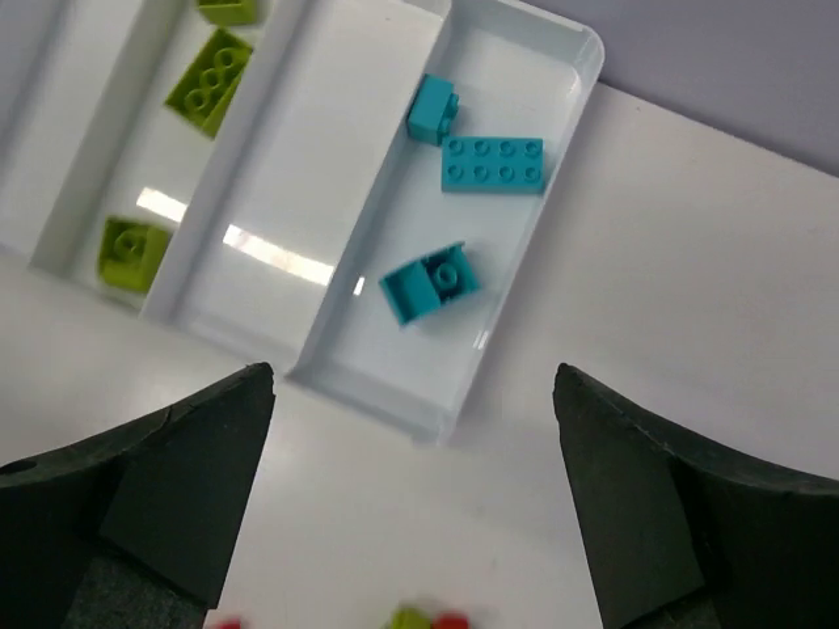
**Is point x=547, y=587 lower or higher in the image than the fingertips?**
lower

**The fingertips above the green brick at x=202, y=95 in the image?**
no

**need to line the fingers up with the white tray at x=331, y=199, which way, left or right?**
left

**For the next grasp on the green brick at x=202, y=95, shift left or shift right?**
left

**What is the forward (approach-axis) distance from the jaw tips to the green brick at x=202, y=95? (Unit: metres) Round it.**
0.22 m

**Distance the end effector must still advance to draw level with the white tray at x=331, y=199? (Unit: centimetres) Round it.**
18 cm

